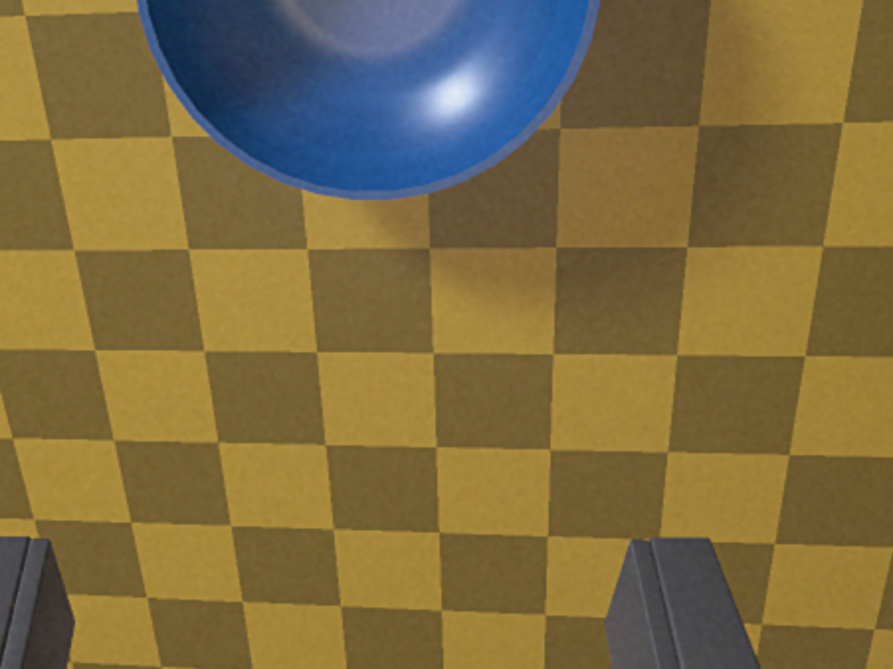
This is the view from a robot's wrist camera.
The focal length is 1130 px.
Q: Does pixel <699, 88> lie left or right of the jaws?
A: right
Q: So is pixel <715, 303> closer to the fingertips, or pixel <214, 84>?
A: pixel <214, 84>
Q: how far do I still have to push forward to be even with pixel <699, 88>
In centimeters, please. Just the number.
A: 24.8
